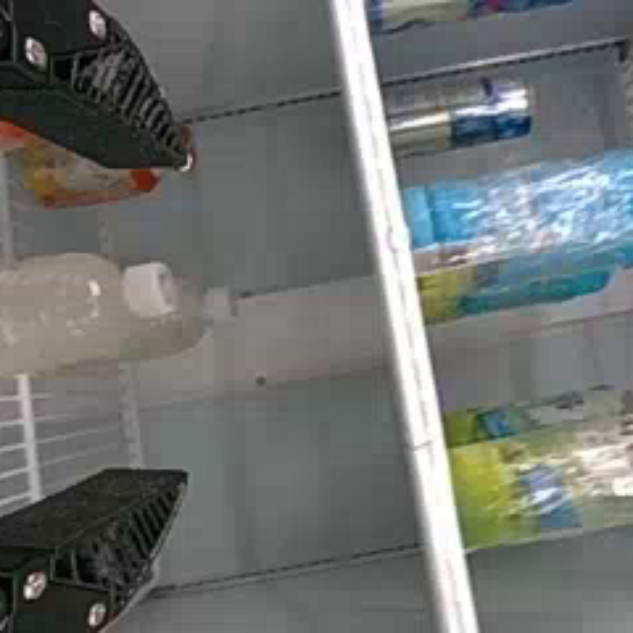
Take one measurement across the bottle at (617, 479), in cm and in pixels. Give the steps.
Actual size ≈ 5.4 cm
Edges: (605, 419), (626, 522)
Size in pixels = √((626 - 605)² + (522 - 419)²) = 105 px
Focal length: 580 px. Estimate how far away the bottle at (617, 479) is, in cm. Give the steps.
Distance from the camera = focal length · actual size / size in pixels = 580 · 5.4 / 105 = 29.8 cm
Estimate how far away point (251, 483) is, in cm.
58.8
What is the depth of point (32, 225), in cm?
47.2
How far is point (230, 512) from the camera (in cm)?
58.5
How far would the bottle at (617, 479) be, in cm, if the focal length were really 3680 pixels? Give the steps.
Distance from the camera = focal length · actual size / size in pixels = 3680 · 5.4 / 105 = 189.3 cm
